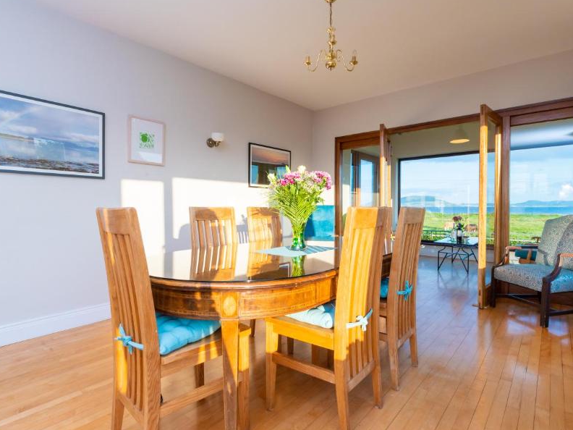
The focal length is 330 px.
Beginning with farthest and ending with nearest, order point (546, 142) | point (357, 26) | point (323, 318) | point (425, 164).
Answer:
point (425, 164), point (546, 142), point (357, 26), point (323, 318)

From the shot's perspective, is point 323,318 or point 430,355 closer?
point 323,318

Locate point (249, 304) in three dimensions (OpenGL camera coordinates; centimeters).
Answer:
(-15, -38, -142)

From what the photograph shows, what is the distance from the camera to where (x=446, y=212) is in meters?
6.88

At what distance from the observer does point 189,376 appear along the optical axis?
2170mm

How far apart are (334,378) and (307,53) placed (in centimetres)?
322

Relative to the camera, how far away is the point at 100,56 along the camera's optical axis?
10.4 ft

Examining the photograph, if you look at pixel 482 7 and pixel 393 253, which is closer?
pixel 393 253

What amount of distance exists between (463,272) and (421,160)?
2.85 metres

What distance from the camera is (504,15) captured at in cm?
276

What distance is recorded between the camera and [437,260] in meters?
6.38

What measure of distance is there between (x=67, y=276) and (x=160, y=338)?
2139mm

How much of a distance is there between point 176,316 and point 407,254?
1.34 metres

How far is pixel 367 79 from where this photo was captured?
4243mm

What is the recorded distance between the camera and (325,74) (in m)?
4.14

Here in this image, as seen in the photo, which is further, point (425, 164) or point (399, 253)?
point (425, 164)

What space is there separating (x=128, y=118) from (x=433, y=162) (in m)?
5.98

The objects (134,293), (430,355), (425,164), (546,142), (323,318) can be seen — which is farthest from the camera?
(425,164)

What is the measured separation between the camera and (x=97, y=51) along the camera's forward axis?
315 centimetres

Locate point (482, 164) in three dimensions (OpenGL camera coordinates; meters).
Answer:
(2.15, 0.55, -3.53)

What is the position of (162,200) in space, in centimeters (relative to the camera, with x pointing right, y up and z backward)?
(-133, 16, -364)

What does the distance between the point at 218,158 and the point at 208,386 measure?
312 cm

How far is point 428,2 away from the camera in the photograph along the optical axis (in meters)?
2.61
